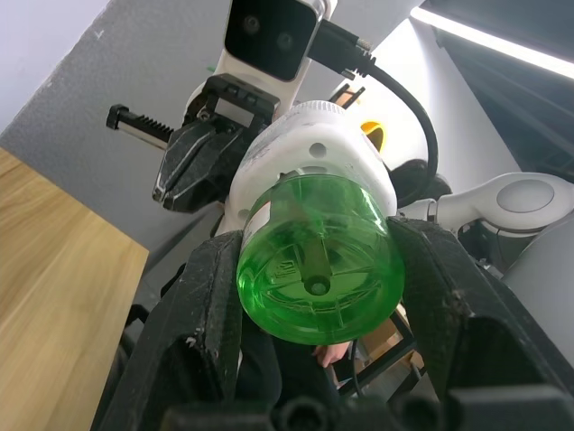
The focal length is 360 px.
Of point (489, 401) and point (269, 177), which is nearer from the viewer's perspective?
point (489, 401)

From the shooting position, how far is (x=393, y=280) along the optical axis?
9.1 centimetres

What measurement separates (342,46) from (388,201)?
3.44 inches

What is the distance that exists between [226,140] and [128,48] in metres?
0.533

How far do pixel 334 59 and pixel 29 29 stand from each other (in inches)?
17.51

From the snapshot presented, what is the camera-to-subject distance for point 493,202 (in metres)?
0.312

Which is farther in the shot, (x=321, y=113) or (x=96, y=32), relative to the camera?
(x=96, y=32)

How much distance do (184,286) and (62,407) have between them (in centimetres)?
30.3

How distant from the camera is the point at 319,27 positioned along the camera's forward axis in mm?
165

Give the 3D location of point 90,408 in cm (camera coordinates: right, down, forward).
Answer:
(-17.0, 16.7, 30.3)

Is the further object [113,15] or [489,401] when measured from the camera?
[113,15]

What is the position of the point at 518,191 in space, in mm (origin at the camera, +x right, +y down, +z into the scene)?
(201, -21, 306)

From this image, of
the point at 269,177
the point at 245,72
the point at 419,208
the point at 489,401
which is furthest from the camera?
the point at 419,208

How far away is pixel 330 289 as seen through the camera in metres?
0.096

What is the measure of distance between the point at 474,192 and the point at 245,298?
30.1cm

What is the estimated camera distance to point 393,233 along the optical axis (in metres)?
0.095

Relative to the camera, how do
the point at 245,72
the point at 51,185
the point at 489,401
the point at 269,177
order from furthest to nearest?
the point at 51,185 → the point at 245,72 → the point at 269,177 → the point at 489,401

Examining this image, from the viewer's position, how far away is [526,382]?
66 mm

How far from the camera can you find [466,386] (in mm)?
72

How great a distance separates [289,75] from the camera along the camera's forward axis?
173 millimetres

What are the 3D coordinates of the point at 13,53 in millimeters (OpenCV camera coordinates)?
(-339, -201, 435)

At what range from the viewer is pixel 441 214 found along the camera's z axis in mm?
336
